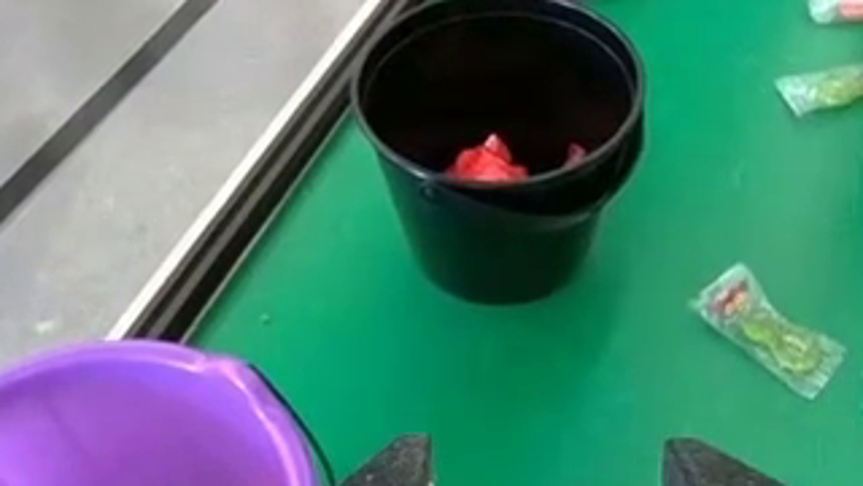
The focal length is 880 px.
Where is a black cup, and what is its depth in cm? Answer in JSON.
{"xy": [508, 66], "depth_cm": 50.4}
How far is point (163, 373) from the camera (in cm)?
32.9
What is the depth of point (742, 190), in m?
0.534
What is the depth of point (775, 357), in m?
0.463
